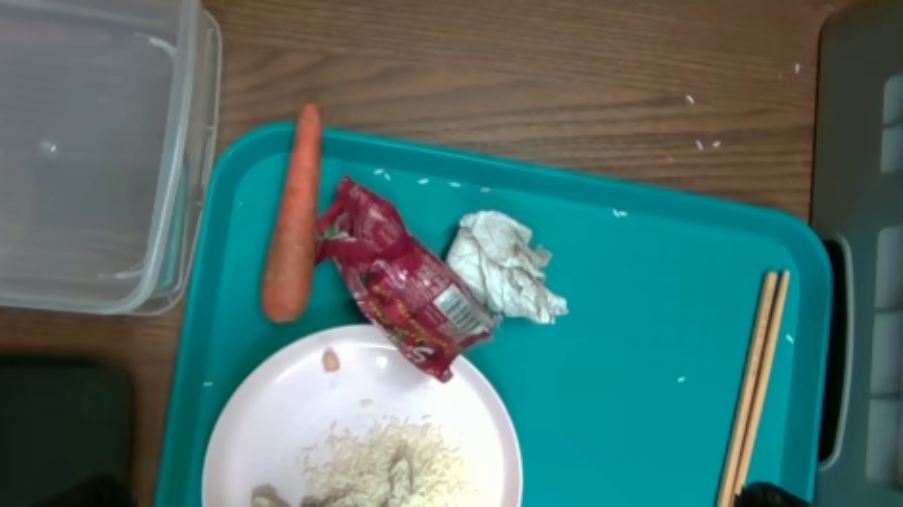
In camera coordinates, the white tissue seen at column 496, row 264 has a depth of 36 centimetres.
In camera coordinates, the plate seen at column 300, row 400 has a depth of 38 centimetres.
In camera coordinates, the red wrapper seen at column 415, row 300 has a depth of 37 centimetres.
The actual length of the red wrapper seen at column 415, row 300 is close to 11 centimetres.
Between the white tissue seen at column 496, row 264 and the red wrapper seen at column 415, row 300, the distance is 5 centimetres.
